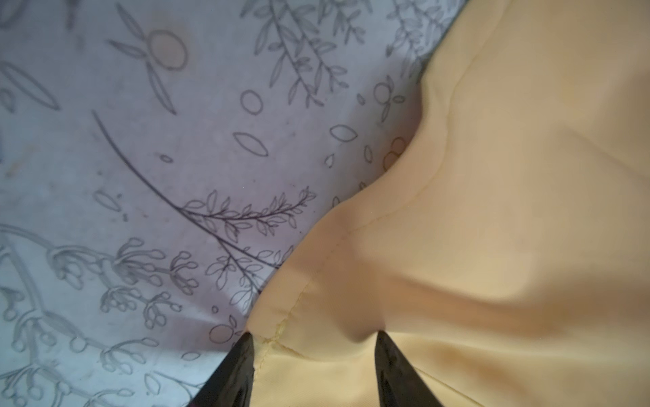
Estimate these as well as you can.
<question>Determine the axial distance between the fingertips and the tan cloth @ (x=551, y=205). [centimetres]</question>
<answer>2.0cm</answer>
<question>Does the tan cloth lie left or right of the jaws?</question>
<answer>Right</answer>
